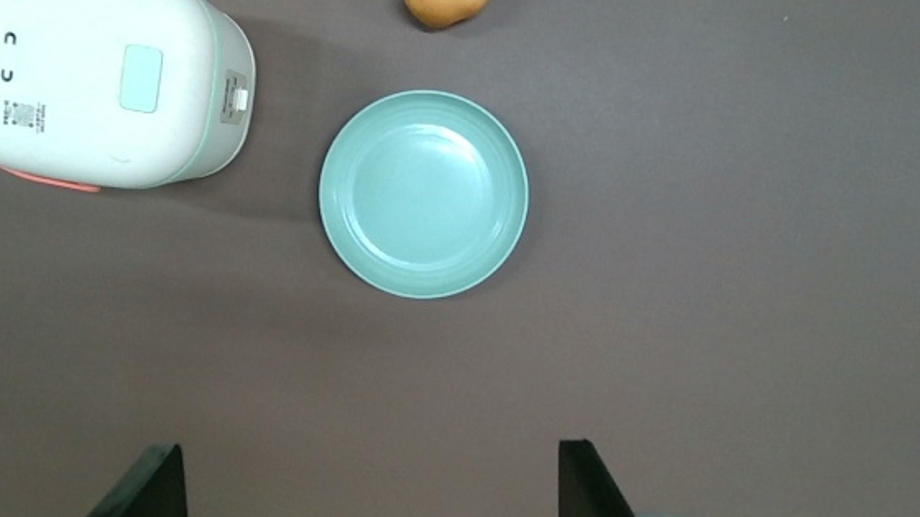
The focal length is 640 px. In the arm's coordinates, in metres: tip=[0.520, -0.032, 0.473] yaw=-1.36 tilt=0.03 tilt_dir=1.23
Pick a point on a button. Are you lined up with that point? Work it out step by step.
Button: pixel (142, 63)
Going straight down, the gripper lands at: (423, 220)
Error right in the image ≈ -0.186 m
Error up in the image ≈ 0.133 m
Image right, in the arm's axes = (cos(yaw), sin(yaw)) = (cos(-1.36), sin(-1.36)) = (0.209, -0.978)
Image up, in the arm's axes = (-sin(yaw), cos(yaw)) = (0.978, 0.209)
Move = error right · image right + error up · image up = -0.186 · (0.209, -0.978) + 0.133 · (0.978, 0.209) = (0.091, 0.210) m
Goal = tip + move = (0.520, -0.032) + (0.091, 0.210) = (0.611, 0.178) m
Distance to move = √(0.091² + 0.210²) = 0.229 m
Lined up (within 0.02 m)? 0.229 ≥ 0.02, so no
